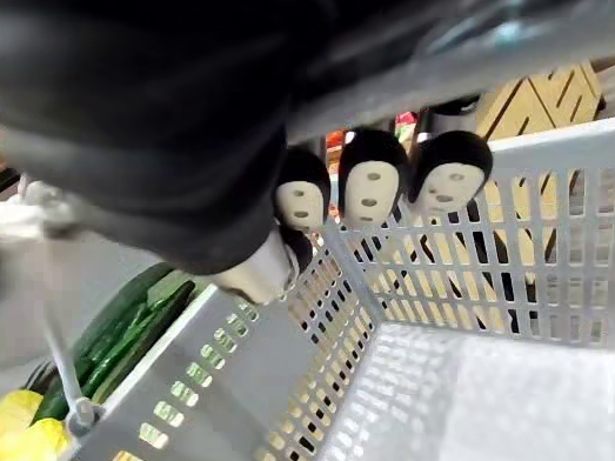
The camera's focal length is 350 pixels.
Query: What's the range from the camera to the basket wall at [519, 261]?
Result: Around 26.8 cm.
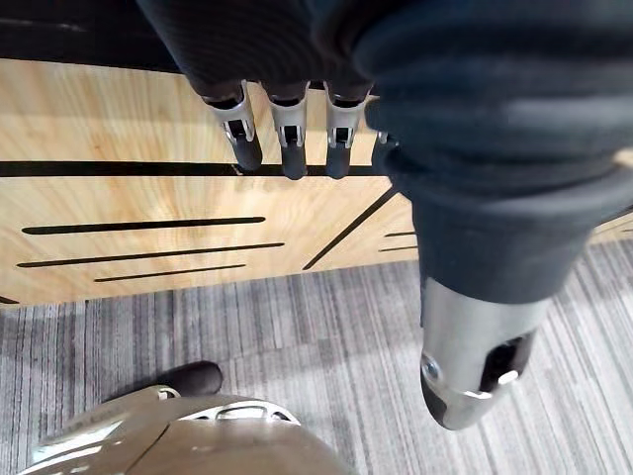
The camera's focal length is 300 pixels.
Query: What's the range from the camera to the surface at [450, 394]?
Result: Around 9.2 cm.
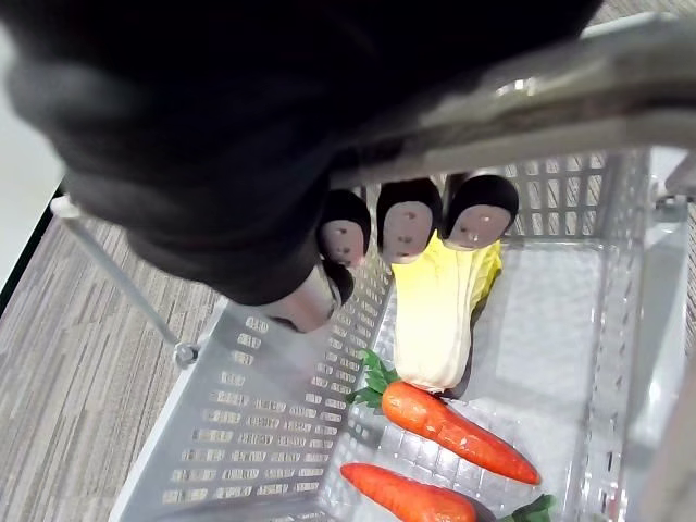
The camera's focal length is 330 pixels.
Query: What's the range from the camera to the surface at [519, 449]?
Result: Around 26.5 cm.
